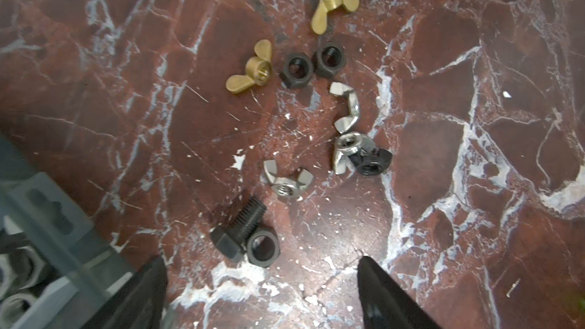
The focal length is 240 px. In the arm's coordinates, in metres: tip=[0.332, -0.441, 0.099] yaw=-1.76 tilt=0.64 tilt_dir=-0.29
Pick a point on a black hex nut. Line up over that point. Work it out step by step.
Black hex nut: at (263, 247)
Spot straight below the gripper: (254, 231)
Offset right in the image ≈ 0.006 m
Offset up in the image ≈ -0.011 m
Image right, in the arm's axes = (cos(yaw), sin(yaw)) = (cos(-1.76), sin(-1.76)) = (-0.188, -0.982)
Image up, in the arm's axes = (-sin(yaw), cos(yaw)) = (0.982, -0.188)
Move = offset right × image right + offset up × image up = 0.006 × (-0.188, -0.982) + (-0.011) × (0.982, -0.188) = (-0.012, -0.004) m
Target = tip + move = (0.332, -0.441) + (-0.012, -0.004) = (0.320, -0.445) m
Length of the move = √((-0.012)² + (-0.004)²) = 0.013 m
Lined up to begin with (within 0.02 m)? 0.013 < 0.02, so yes
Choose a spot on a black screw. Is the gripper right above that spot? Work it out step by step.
Black screw: at (239, 227)
Spot straight below the gripper: (254, 231)
Offset right in the image ≈ -0.011 m
Offset up in the image ≈ 0.003 m
Image right, in the arm's axes = (cos(yaw), sin(yaw)) = (cos(-1.76), sin(-1.76)) = (-0.188, -0.982)
Image up, in the arm's axes = (-sin(yaw), cos(yaw)) = (0.982, -0.188)
Move = offset right × image right + offset up × image up = -0.011 × (-0.188, -0.982) + 0.003 × (0.982, -0.188) = (0.005, 0.010) m
Target = tip + move = (0.332, -0.441) + (0.005, 0.010) = (0.337, -0.431) m
Length of the move = √(0.005² + 0.010²) = 0.011 m
Lined up (within 0.02 m)? 0.011 < 0.02, so yes
